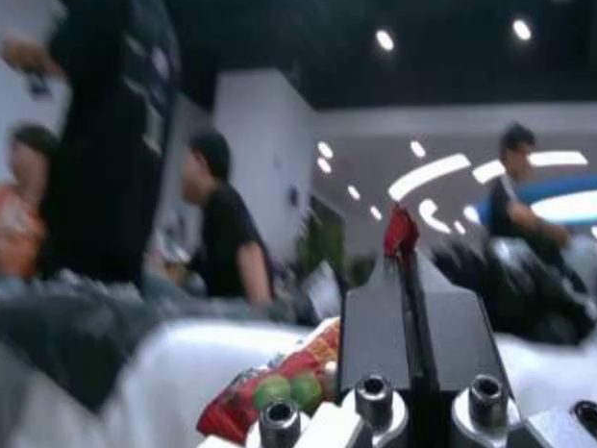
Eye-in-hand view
For the surface at (105, 124) versus the surface at (106, 318), the deeper object is the surface at (105, 124).
Looking at the surface at (127, 194) and the surface at (508, 270), the one further back is the surface at (127, 194).
Along the camera's viewing axis, the surface at (53, 238) is 1.32 m out.
Straight-line distance, the surface at (53, 238) to the surface at (508, 270): 1.14 m.
The range from the camera to the surface at (166, 87) is 1.44 m.
In camera coordinates, the surface at (104, 213) has a depth of 1.31 m.
